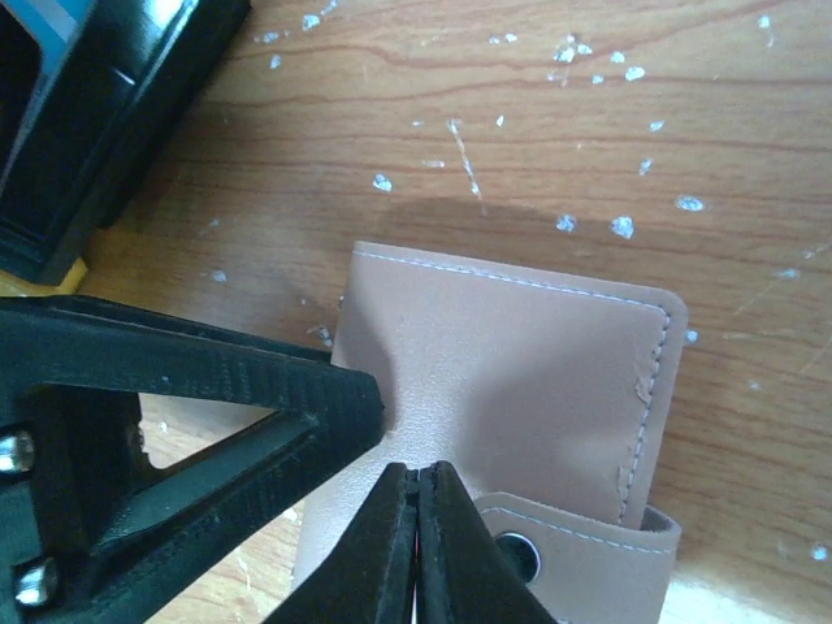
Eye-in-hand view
**what sideways move puts the gripper in line with the leather cover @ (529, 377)? Roughly is fine. Don't use digits.**
Right: two centimetres

**For pointing straight at the leather cover, is the needed shift up or down in the camera frame?**
Up

**Estimate depth: the leather cover. Roughly is fine. Don't use digits.**
Ten centimetres

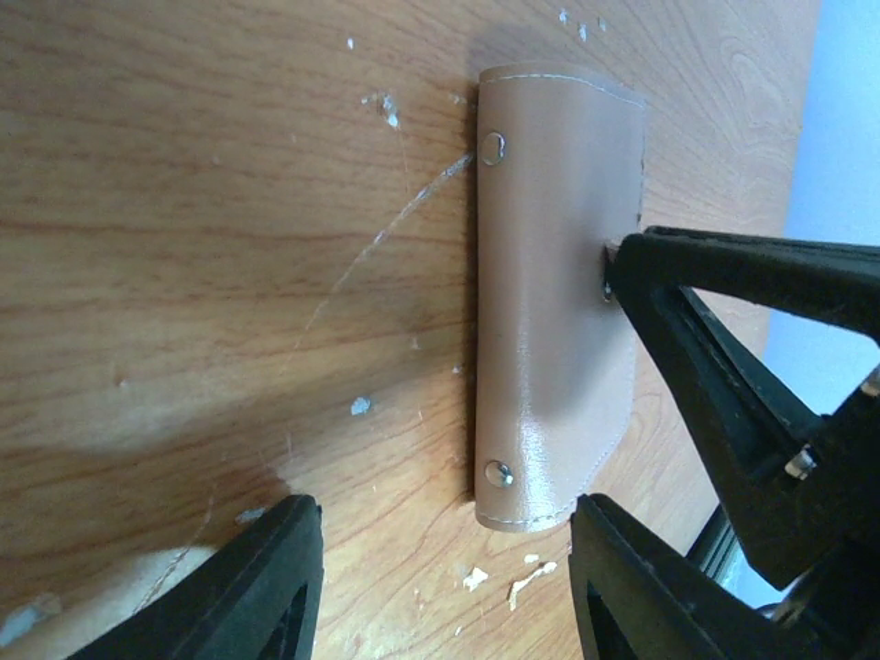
**For pointing straight at the leather cover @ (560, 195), is the needed shift up or down in the camera frame?**
Up

**Estimate depth: the leather cover. Roughly is fine. Don't use digits.**
Twelve centimetres

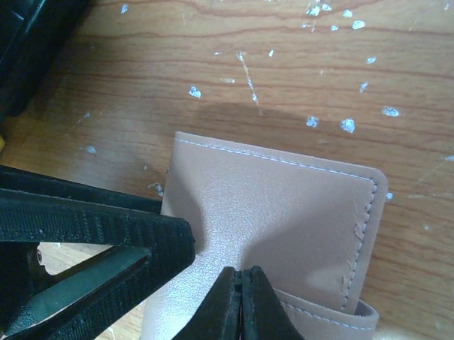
**For pointing straight at the leather cover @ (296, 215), is the needed shift up or down in the camera frame?**
Up

**Estimate depth: the leather cover. Roughly is fine. Don't use digits.**
Nine centimetres

